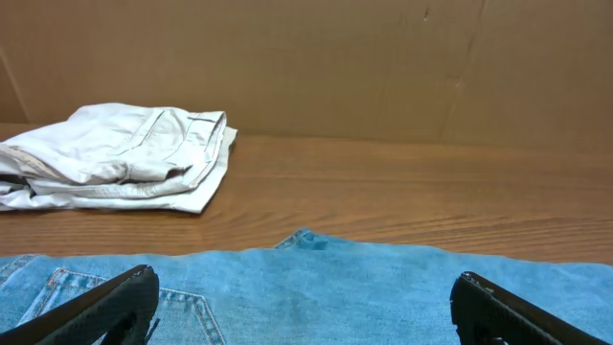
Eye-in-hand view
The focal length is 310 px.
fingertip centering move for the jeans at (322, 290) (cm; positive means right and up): (+1.5, -16.2)
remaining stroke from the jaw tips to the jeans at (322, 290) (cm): 14.9
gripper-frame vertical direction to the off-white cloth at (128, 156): down
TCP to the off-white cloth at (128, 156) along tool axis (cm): 31.4
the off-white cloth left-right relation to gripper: left
